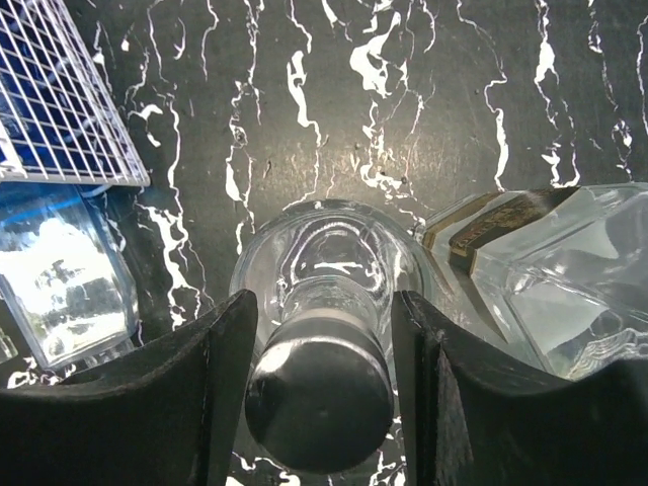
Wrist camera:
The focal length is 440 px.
1. How far is the labelled bottle at column 578, row 267 laterally from where the fingertips are?
7.7 centimetres right
